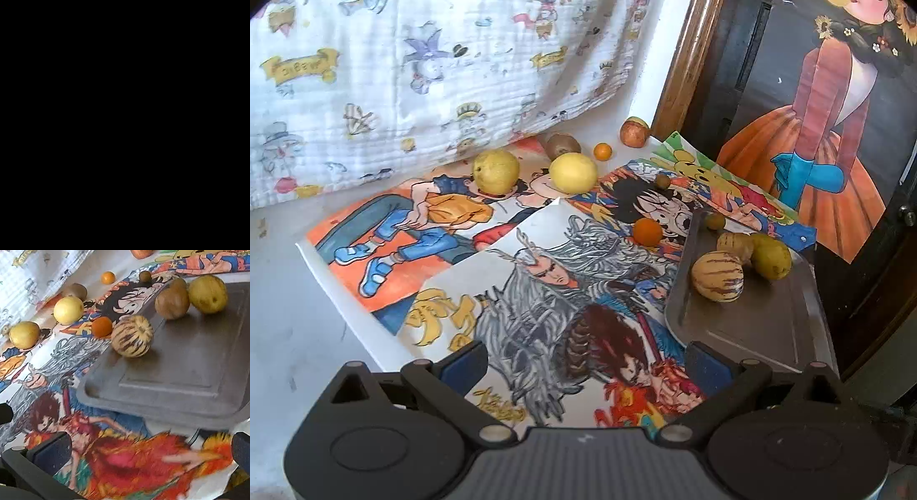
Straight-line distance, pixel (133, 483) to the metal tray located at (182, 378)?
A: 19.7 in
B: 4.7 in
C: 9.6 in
B
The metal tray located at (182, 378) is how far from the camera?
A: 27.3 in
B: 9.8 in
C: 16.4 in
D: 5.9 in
B
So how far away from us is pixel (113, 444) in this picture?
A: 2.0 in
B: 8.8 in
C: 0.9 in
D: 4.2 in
B
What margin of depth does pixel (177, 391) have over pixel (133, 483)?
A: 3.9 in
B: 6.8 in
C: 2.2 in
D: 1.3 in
C
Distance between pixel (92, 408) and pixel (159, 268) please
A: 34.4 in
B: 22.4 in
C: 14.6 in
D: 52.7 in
C
